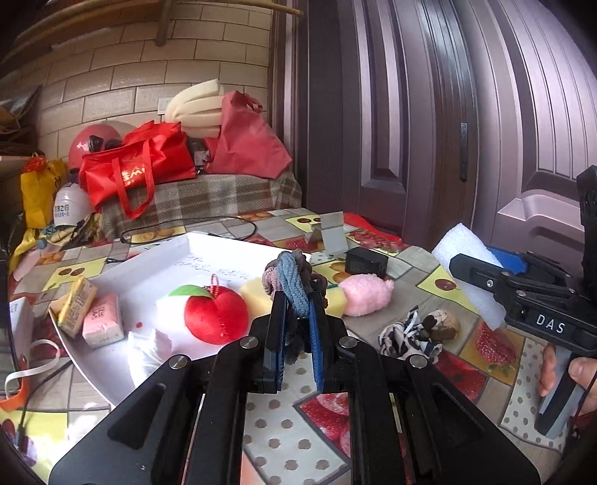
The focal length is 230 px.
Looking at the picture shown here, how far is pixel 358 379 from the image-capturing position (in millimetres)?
61

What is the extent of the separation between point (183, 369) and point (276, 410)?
0.419ft

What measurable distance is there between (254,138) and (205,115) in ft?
0.692

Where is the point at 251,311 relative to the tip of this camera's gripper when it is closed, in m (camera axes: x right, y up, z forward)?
(-0.049, -0.040, 0.115)

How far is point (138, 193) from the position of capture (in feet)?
1.888

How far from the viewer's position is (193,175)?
70.7 cm

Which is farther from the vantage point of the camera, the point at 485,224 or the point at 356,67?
the point at 356,67

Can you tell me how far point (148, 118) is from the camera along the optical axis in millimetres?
759

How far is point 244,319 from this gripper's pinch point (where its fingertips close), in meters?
0.105

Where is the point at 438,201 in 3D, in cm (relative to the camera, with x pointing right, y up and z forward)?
(35.9, 10.9, 49.1)

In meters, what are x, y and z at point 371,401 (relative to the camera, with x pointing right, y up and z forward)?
(0.021, -0.044, 0.051)

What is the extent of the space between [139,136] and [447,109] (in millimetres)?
901

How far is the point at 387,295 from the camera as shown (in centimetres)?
26.2

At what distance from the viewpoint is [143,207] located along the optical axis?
1.899ft

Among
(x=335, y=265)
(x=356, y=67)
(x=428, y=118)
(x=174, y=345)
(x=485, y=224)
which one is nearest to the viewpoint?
(x=174, y=345)

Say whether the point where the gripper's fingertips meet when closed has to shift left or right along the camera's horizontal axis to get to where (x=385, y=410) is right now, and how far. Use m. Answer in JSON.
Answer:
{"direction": "right", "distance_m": 0.025}

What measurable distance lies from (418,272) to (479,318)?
0.149 m

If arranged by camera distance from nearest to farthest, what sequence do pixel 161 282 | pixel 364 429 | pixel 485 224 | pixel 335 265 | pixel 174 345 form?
pixel 364 429
pixel 174 345
pixel 161 282
pixel 335 265
pixel 485 224

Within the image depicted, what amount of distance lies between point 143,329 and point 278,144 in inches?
28.42

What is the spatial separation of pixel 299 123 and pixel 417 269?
0.742m

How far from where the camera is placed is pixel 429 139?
0.560m

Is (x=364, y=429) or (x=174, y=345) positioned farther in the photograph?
(x=174, y=345)

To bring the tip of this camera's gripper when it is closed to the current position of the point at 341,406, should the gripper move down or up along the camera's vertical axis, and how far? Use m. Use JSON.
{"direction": "down", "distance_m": 0.098}

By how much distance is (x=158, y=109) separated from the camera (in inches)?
30.28

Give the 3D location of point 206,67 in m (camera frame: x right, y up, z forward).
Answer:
(-0.431, 0.862, 0.811)

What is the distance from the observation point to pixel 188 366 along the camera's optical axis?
0.065m

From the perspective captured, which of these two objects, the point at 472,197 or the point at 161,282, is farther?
the point at 472,197
